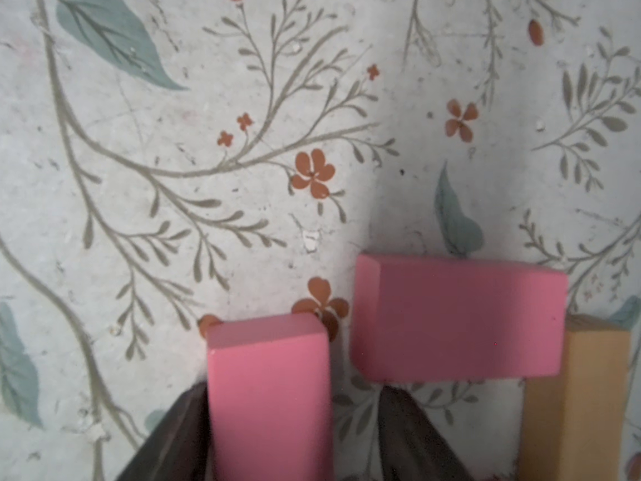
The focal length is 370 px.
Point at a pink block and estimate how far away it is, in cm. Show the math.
Pixel: (268, 357)
Edges: (211, 428), (330, 424)
Span in pixels = sqrt((330 - 211)**2 + (428 - 424)**2) = 119 px
Real span ~ 2.7 cm
Depth = focal length * real span / span in pixels = 370 * 2.7 / 119 = 8.4 cm
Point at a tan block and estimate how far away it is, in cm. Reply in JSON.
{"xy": [576, 403], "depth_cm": 11.2}
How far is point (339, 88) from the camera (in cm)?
10.4
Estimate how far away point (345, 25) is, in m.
0.104
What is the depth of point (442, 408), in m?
0.117
